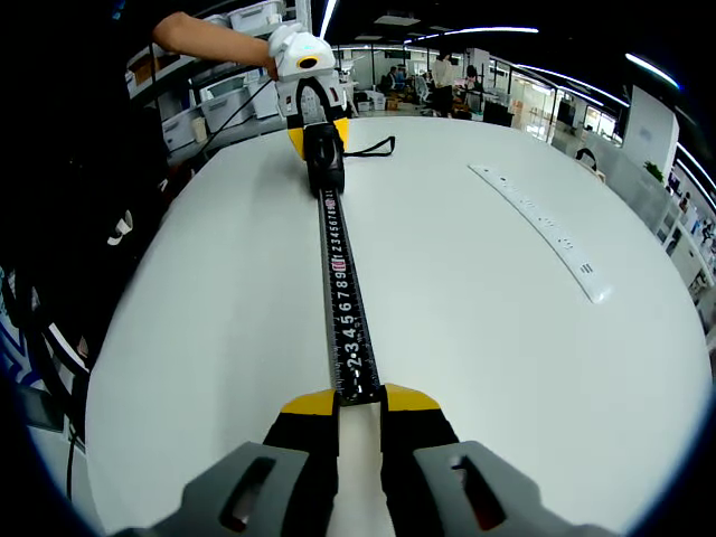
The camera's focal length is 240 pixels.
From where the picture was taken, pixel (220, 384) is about 13.2 cm away.
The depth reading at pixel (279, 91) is 24.3 cm.
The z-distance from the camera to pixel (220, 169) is 42.2 cm.
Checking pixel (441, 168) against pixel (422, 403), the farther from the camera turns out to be pixel (441, 168).
